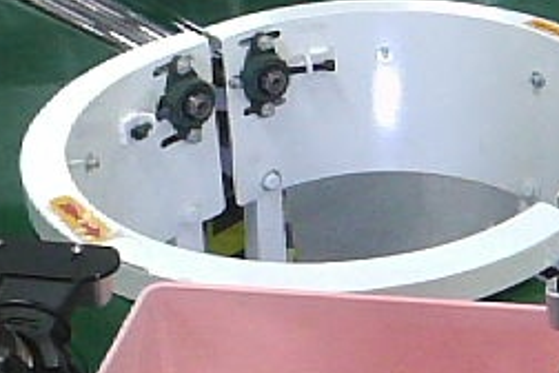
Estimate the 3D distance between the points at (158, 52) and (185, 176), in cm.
15.2
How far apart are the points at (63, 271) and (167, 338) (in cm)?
19.1
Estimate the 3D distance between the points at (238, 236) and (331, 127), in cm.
62.4
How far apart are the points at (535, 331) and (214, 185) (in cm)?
70.7
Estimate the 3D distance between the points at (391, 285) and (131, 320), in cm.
21.7
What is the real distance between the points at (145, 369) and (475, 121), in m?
0.748
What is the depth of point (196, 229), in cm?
131.7
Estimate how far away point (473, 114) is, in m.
1.381
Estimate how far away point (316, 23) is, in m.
1.340
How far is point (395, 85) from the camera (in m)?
1.389
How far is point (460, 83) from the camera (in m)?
1.367
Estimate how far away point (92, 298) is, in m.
0.550
